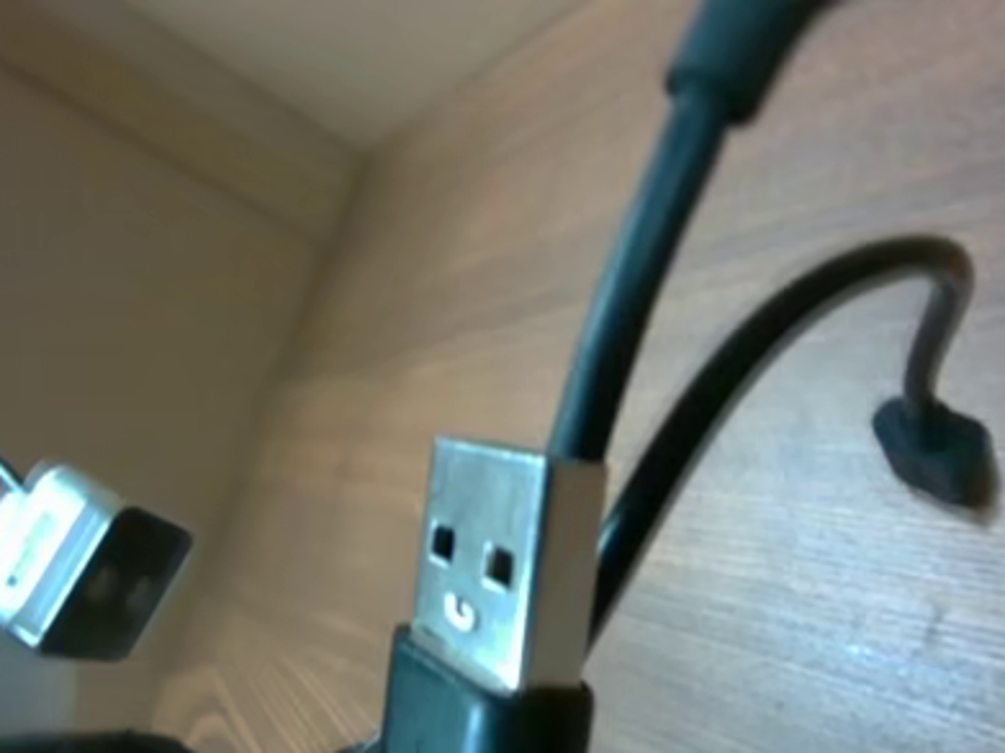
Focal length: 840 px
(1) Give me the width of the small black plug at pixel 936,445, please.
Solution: 2.6 cm
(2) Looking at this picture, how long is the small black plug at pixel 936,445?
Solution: 4.0 cm
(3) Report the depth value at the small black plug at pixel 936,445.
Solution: 25.4 cm
